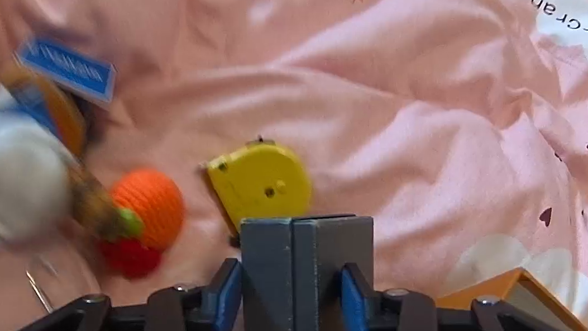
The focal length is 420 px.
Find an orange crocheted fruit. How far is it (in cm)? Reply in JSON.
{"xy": [148, 193], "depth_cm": 19.0}
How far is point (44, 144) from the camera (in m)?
0.16
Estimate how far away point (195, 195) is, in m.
0.22
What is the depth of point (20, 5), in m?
0.18
